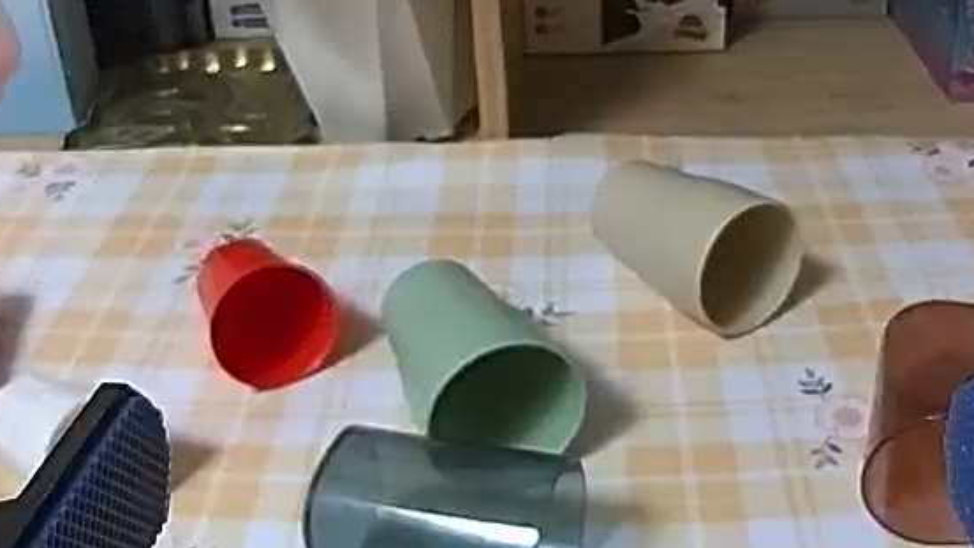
In a copy of this image mirrored left-to-right, is the brown translucent cup near (932, 346) to the right or left of the flower vase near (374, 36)?
left

The arm sets a ruler down so it separates the brown translucent cup near (932, 346) from the red cup near (266, 314). Which side of the ruler is the brown translucent cup near (932, 346) on in the image, left or right?
right

If a tool sweeps the flower vase leftward in the camera image, does the flower vase get closer to the beige cup near (707, 244)?
no

Consider two statements: the green cup near (472, 339) is to the right of the red cup near (266, 314), and the green cup near (472, 339) is to the left of the red cup near (266, 314). Which statement fails, the first claim or the second claim?
the second claim

